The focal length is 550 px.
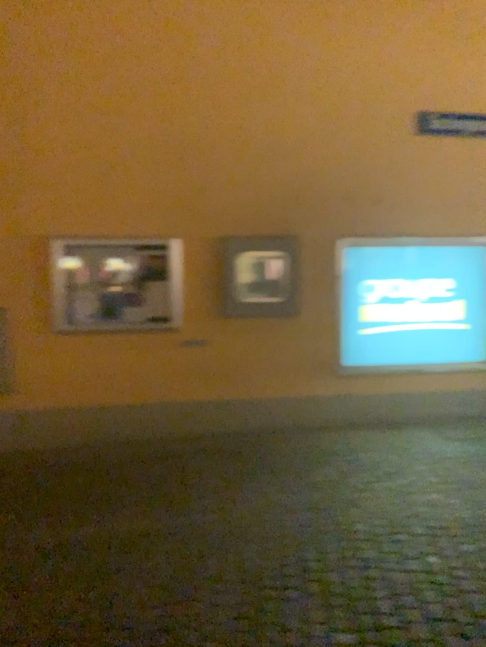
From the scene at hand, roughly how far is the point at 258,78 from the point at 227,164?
0.78 meters

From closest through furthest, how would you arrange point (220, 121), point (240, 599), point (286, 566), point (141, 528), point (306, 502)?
1. point (240, 599)
2. point (286, 566)
3. point (141, 528)
4. point (306, 502)
5. point (220, 121)

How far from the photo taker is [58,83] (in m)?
4.48

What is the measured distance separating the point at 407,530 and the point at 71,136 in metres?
3.87

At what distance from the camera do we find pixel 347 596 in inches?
100

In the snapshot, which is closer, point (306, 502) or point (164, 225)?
point (306, 502)

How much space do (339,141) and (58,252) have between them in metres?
2.63

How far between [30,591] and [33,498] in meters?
1.19

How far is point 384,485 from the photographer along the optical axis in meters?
3.77

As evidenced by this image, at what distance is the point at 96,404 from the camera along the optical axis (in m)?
4.78

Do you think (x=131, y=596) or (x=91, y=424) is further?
(x=91, y=424)

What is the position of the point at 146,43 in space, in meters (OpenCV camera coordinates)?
(-0.79, -2.28, 4.55)

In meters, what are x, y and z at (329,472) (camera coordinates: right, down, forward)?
(0.64, 1.14, 4.00)

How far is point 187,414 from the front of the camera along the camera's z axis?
4.92 m

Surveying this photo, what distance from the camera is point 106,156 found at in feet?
15.1

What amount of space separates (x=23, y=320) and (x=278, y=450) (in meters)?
2.40

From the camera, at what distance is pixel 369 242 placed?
16.4 feet

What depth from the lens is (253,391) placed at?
16.4 feet

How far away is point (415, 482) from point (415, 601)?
137 cm

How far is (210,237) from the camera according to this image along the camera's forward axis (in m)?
4.80

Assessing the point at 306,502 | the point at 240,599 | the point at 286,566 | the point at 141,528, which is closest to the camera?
the point at 240,599

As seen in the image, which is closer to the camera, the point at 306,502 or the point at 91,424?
the point at 306,502

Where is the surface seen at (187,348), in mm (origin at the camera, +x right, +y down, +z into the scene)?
(-485, 288, 4859)
